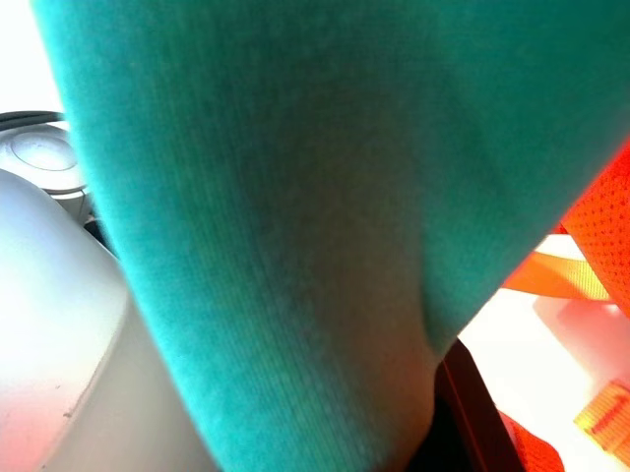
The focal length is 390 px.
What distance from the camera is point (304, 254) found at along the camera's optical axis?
0.170ft

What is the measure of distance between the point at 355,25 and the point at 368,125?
0.012 m

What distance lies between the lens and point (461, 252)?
59 millimetres

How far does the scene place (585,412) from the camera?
0.211 m

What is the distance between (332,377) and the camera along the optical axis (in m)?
0.054

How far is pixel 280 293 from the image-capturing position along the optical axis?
0.169 feet

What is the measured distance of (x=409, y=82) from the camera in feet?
0.167

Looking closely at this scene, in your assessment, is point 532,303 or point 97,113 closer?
point 97,113

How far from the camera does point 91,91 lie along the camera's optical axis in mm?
45

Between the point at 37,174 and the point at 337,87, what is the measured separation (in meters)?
0.264

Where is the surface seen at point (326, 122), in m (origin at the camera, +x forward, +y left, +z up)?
(0.049, -0.002, 0.014)

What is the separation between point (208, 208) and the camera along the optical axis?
4.8 centimetres

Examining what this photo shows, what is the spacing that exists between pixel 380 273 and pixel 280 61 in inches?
1.22

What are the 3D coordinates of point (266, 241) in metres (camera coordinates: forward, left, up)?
(0.050, 0.006, -0.001)

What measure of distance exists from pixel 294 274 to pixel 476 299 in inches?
1.22

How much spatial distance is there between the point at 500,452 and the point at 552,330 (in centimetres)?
23.1

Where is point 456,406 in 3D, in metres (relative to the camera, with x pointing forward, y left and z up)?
(0.061, -0.023, -0.027)

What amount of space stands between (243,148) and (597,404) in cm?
25.2

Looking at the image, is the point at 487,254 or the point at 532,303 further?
the point at 532,303

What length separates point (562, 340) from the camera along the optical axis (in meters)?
0.240
